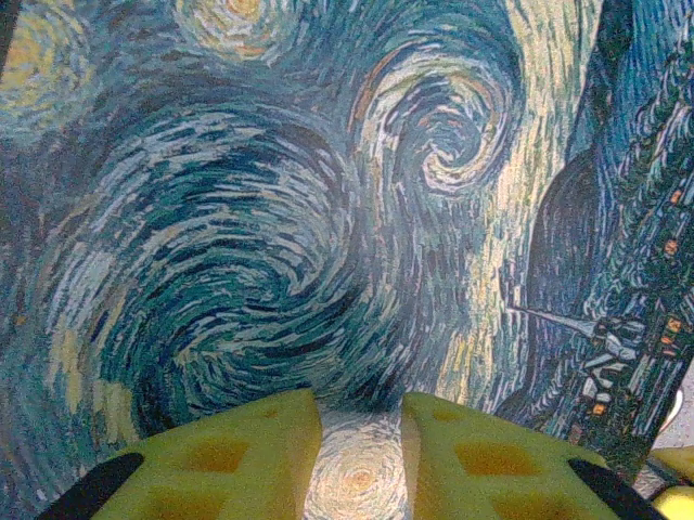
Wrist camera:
Question: Check whether the distance from the camera to the swirl-painted lid at (x=271, y=217) exceeds 6cm. Answer yes or no.
Answer: yes

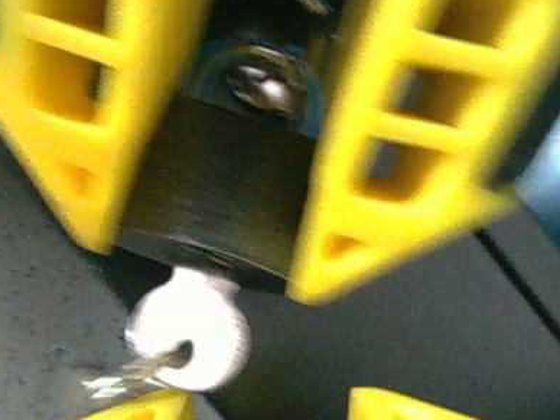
Question: Check whether the distance from the camera to the key at (x=186, y=338) exceeds 3.6cm. Answer yes or no.
Answer: yes

